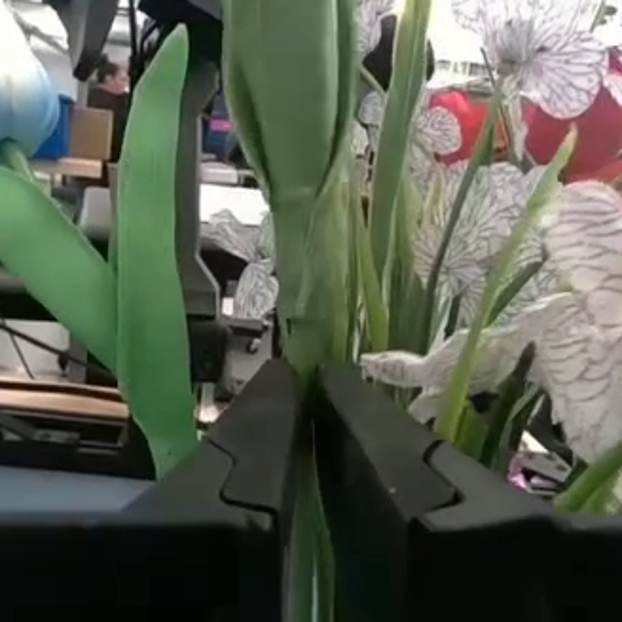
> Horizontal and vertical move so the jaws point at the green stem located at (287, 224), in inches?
left: 0.1 / up: 1.0
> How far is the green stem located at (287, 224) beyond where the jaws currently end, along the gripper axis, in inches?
0.6
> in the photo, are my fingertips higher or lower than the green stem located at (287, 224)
lower
